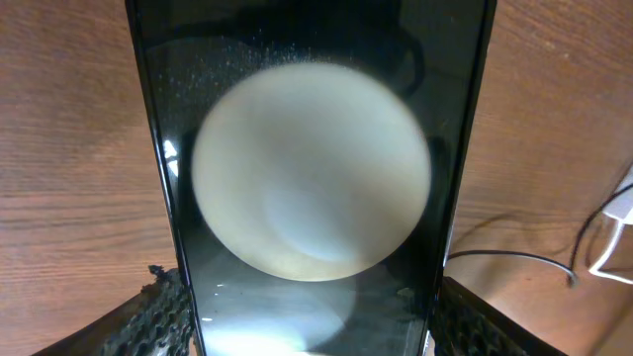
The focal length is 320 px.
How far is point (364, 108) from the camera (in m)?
0.071
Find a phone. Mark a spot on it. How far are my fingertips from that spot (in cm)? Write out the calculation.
Where the fingertips would meet: at (313, 292), depth ~ 9.5 cm
Phone: at (208, 41), depth ~ 6.7 cm
Forward = object depth - fingertip depth = 6.7 - 9.5 = -2.8 cm
Right of the fingertips ~ -2.2 cm
Down from the fingertips ~ -6.2 cm
Distance = sqrt(forward**2 + right**2 + down**2) = sqrt((-2.8)**2 + (-2.2)**2 + (-6.2)**2) = 7.1 cm
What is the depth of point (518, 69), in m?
0.244
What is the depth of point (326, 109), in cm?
7.1
